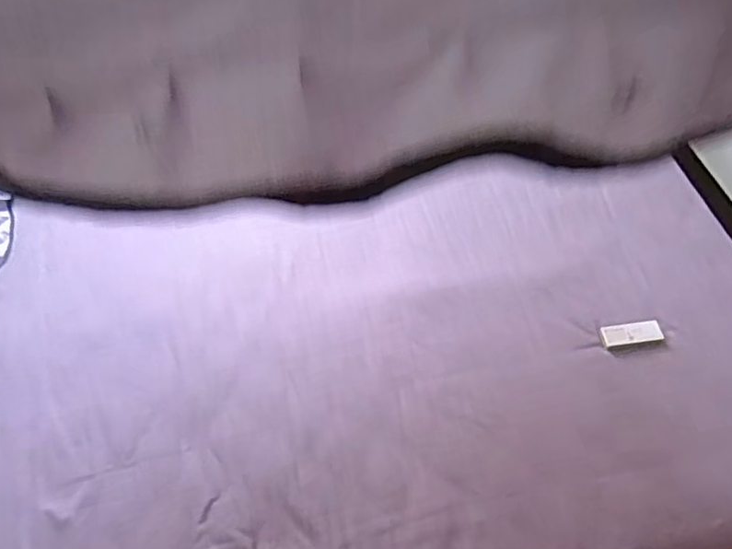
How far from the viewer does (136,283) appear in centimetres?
126.9

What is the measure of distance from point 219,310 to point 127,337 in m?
0.20

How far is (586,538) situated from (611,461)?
0.16m

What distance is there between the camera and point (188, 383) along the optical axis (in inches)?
44.74

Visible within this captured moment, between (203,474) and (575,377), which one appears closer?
(203,474)

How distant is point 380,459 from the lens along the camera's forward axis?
1.06 m

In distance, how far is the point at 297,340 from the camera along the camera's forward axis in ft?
3.92

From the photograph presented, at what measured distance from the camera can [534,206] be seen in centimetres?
140.5

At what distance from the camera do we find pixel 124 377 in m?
1.15

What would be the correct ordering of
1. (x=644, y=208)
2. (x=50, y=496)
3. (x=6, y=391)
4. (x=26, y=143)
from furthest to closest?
1. (x=644, y=208)
2. (x=6, y=391)
3. (x=50, y=496)
4. (x=26, y=143)

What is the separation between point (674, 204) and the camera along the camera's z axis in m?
1.39

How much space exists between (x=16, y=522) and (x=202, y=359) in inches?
16.72

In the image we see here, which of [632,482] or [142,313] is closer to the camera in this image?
[632,482]

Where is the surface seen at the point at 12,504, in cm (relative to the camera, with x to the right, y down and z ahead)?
(-64.5, 41.9, 100.9)

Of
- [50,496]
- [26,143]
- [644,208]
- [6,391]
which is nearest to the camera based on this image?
[26,143]

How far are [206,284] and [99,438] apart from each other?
1.275ft

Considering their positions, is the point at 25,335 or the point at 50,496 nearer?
the point at 50,496

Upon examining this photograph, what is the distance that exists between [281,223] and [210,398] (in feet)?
1.46

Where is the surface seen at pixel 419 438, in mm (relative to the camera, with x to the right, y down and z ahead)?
(103, 318, 1076)

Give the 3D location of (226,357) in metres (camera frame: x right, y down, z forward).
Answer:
(-0.295, 0.177, 1.174)

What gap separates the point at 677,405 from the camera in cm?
114.8

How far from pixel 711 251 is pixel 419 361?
0.77 metres

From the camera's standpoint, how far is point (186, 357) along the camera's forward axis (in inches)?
46.19
